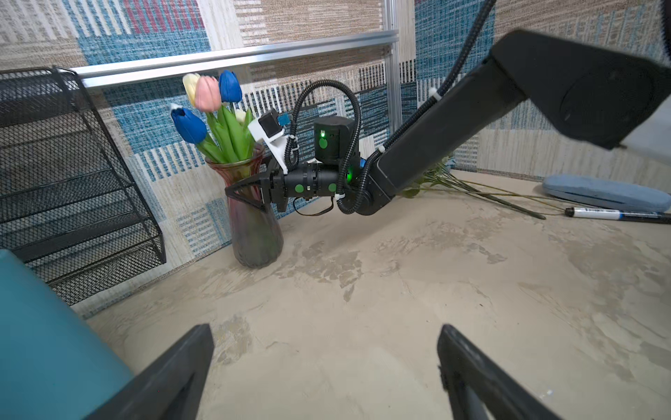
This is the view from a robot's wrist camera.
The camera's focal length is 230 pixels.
Question: Looking at the gripper, is the vase off to its left or its right?
Answer: I'm going with left.

Question: Please estimate the fingertips' distance from the blue tulip seen at [229, 85].
Answer: That's about 392 millimetres.

Question: Is the pink tulip seen at [208, 97] positioned to the left or right of the gripper in this frame?
Answer: Left, that's it.

Question: What depth would a depth sensor at the camera report for the pink tulip seen at [208, 97]?
Answer: Roughly 357 millimetres.

Question: In gripper-forward terms, how far away is the vase from the tips?
Answer: It's 330 millimetres.

Question: wrist camera: gripper needs up or down to point at the pink tulip seen at [208, 97]?
Answer: Up, in its own frame.

